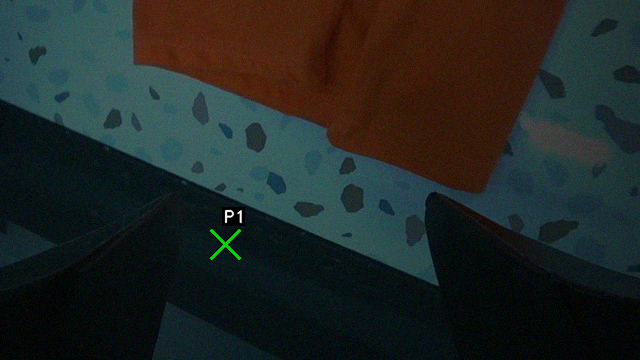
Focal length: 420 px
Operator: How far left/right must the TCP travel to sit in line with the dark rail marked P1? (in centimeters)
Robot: 5.6 centimetres left
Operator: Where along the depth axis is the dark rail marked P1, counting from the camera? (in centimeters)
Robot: 29.6 centimetres
